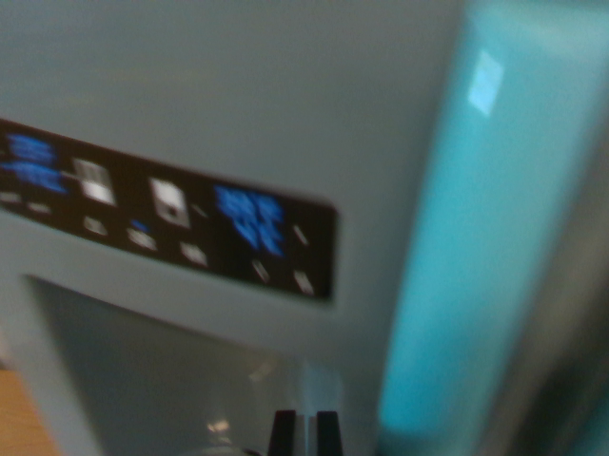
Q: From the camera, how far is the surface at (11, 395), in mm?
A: 527 millimetres
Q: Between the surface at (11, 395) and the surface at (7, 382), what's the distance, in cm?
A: 1.5 centimetres
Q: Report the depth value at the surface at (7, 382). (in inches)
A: 21.1 inches
